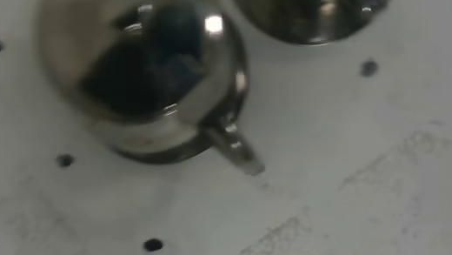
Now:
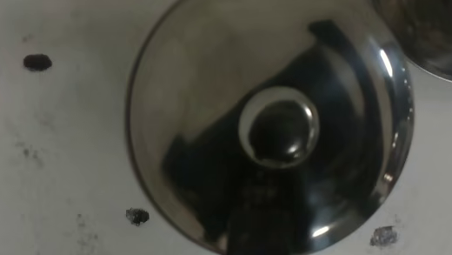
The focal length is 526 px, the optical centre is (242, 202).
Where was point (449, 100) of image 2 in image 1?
[288, 67]
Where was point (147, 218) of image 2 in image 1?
[69, 164]
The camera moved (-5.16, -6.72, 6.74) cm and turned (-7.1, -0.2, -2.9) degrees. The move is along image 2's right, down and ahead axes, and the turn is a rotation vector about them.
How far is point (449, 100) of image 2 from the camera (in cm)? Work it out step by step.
Same point in image 1: (288, 67)
Lens distortion: small
With the camera's turn undone = (288, 67) rotated by (7.1, 0.2, 2.9) degrees = (301, -2)
Shift in x = 301 - 449 = -148 px
Pixels from centre = 301 - 242 = 59 px
Depth = (focal length · move right - pixels from centre · move ahead) / shift = (526 · (-5.16) - 59 · 6.74) / (-148) = (-2714.16 - 397.66) / (-148) = -3111.82 / (-148) = 21.0 cm
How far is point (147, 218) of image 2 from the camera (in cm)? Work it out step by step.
Same point in image 1: (69, 164)
Lens distortion: small
With the camera's turn undone = (69, 164) rotated by (7.1, 0.2, 2.9) degrees = (72, 89)
Shift in y = 89 - 218 = -129 px
Pixels from centre = 89 - 202 = -113 px
Depth = (focal length · move down - pixels from centre · move ahead) / shift = (526 · (-6.72) - (-113) · 6.74) / (-129) = (-3534.72 - (-761.62)) / (-129) = -2773.1 / (-129) = 21.5 cm
